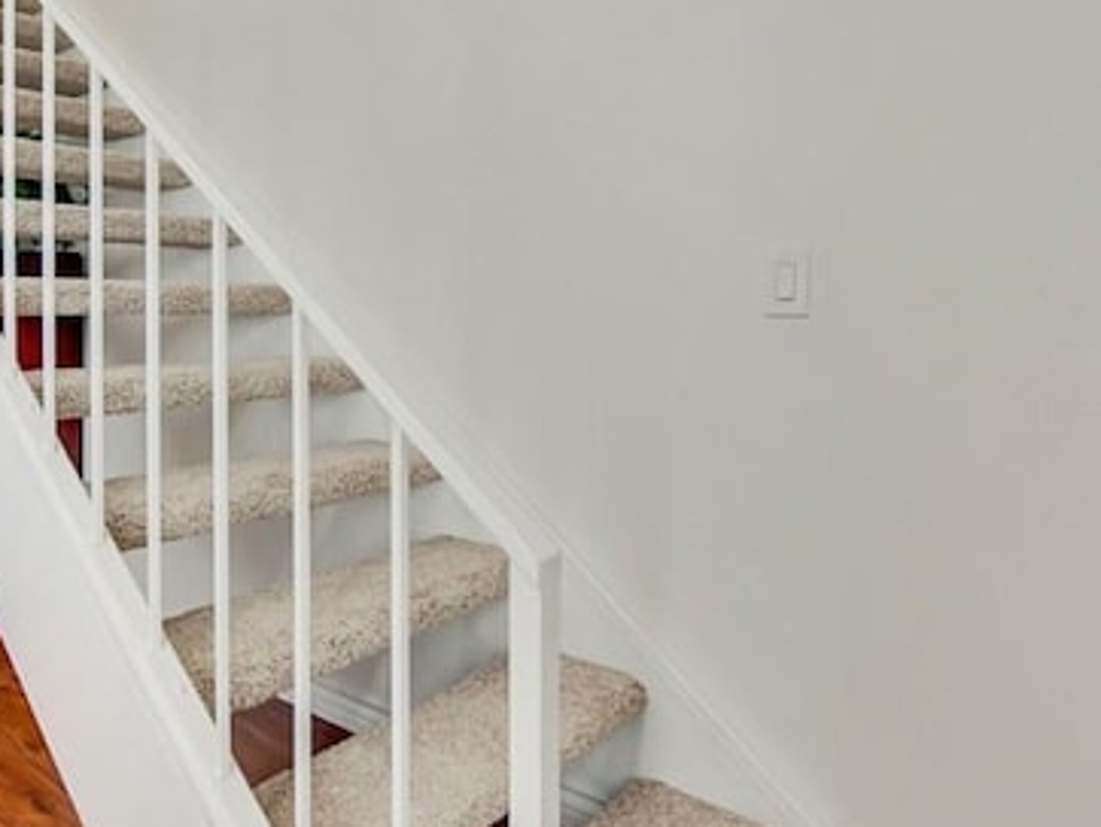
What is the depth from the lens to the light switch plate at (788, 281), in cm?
154.4
